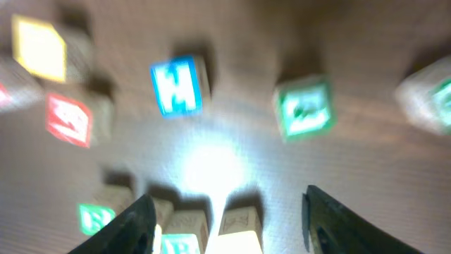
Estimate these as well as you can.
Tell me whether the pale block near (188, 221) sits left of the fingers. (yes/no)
Yes
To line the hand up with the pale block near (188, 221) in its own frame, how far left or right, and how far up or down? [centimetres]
The in-plane displacement from the gripper axis to the pale block near (188, 221) amounts to 3.1 centimetres to the left and 8.5 centimetres down.
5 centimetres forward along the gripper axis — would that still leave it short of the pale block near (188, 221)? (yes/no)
Yes
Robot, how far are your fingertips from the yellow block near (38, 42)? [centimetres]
The distance separating the yellow block near (38, 42) from the fingertips is 16.7 centimetres.
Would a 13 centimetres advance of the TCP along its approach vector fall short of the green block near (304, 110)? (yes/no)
No
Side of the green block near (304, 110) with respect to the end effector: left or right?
In the photo, the green block near (304, 110) is found to the right of the gripper.
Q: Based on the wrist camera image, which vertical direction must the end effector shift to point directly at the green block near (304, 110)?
For the fingers to point right at the green block near (304, 110), the wrist-cam view says move up.
